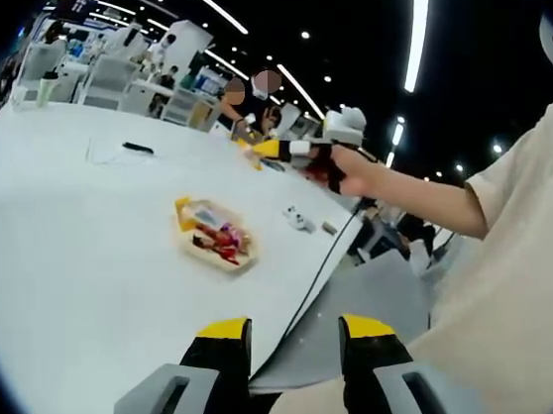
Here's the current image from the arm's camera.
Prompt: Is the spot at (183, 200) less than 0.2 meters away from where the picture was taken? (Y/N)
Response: N

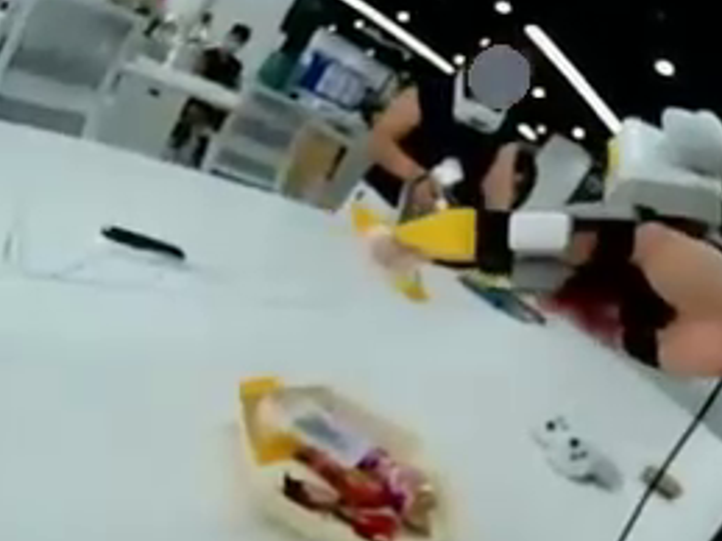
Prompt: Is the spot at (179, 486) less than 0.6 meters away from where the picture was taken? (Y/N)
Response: Y

